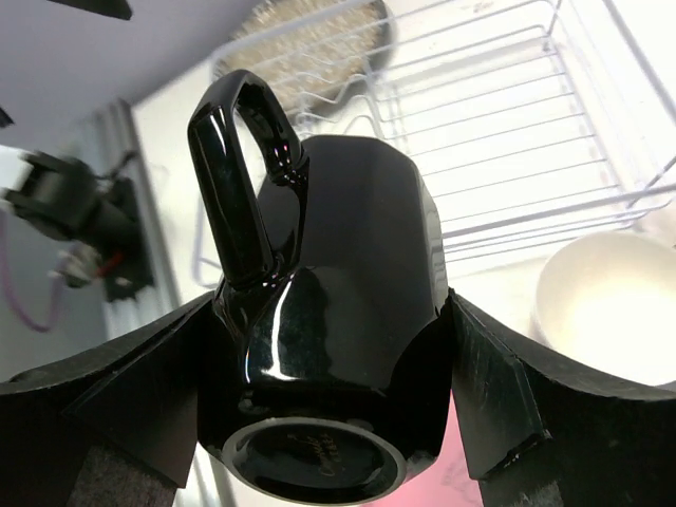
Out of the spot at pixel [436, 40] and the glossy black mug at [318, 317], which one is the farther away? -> The spot at pixel [436, 40].
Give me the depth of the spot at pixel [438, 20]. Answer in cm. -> 56.3 cm.
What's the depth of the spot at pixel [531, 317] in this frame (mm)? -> 374 mm.
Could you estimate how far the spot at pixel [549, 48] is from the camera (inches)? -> 19.1 in.
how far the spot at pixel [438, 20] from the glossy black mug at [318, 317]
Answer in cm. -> 58.1 cm.
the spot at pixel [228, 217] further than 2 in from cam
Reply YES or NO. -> YES.
